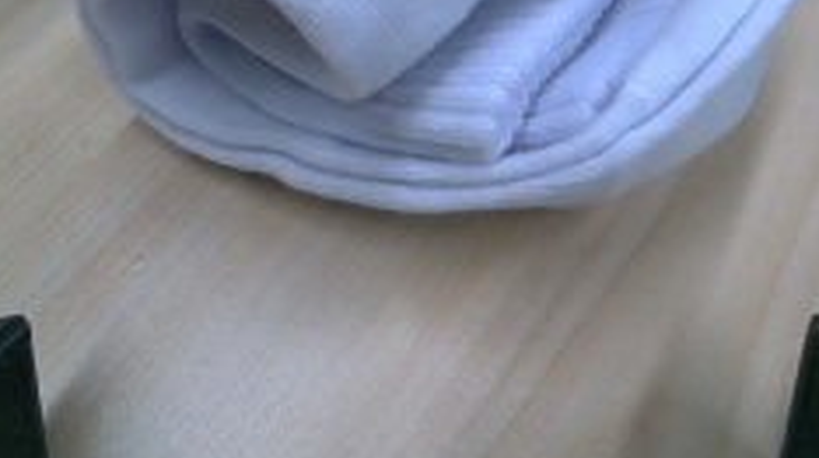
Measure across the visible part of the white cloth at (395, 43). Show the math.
Real size: about 8.4 cm
Endpoints: (92, 43), (768, 43)
Size in pixels = 768 - 92 = 676 px
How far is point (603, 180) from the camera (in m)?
0.084
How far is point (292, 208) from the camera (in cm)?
11.5
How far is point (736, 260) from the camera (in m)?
0.111
